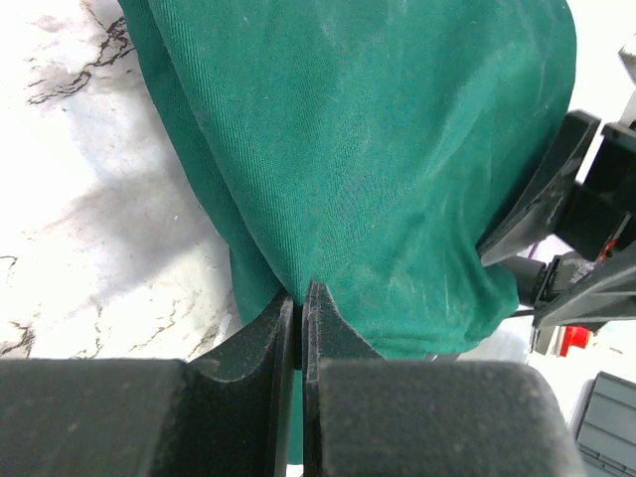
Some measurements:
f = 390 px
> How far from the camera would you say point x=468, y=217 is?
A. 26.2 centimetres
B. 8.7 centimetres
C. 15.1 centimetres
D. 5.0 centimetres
A. 26.2 centimetres
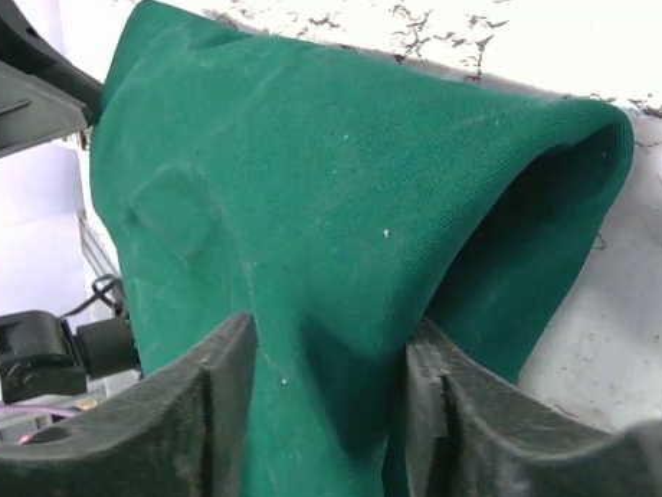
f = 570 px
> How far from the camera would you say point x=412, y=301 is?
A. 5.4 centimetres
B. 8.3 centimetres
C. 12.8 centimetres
C. 12.8 centimetres
